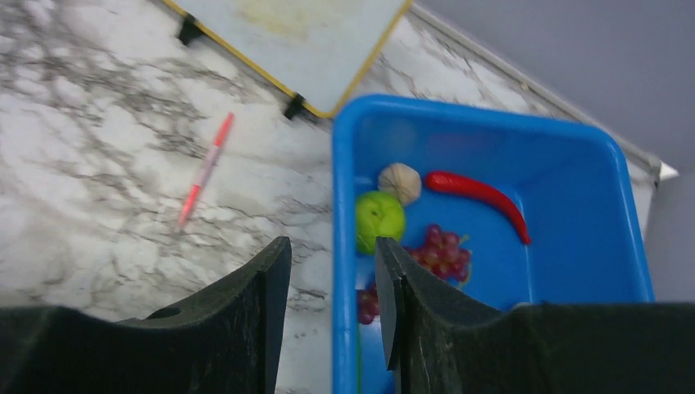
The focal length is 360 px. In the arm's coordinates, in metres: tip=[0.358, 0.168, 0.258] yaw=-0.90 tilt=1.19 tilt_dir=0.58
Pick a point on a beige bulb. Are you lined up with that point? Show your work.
Beige bulb: pixel (400, 181)
Going straight down, the gripper lands at: (289, 284)
Error right in the picture ≈ 0.112 m
Error up in the picture ≈ 0.105 m
Picture right, in the arm's axes = (cos(yaw), sin(yaw)) = (cos(-0.90), sin(-0.90)) = (0.622, -0.783)
Picture up, in the arm's axes = (-sin(yaw), cos(yaw)) = (0.783, 0.622)
Move = error right × picture right + error up × picture up = 0.112 × (0.622, -0.783) + 0.105 × (0.783, 0.622) = (0.152, -0.022) m
New position = tip + move = (0.358, 0.168) + (0.152, -0.022) = (0.510, 0.146) m
Length of the move = √(0.152² + (-0.022)²) = 0.154 m
Lined up (within 0.02 m)? 0.154 ≥ 0.02, so no
